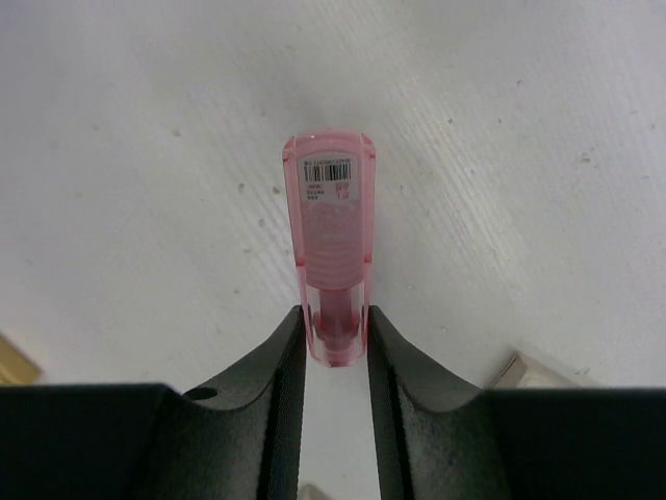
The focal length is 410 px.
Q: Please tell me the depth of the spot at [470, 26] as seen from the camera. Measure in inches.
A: It's about 6 in away.
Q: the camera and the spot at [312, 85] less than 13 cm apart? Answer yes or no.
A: no
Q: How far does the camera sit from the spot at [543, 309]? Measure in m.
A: That's 0.19 m.
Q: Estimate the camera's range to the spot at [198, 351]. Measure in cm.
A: 20 cm or so.
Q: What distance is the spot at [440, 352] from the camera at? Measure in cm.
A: It's about 20 cm away.
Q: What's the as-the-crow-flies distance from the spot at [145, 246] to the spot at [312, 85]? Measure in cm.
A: Close to 11 cm.
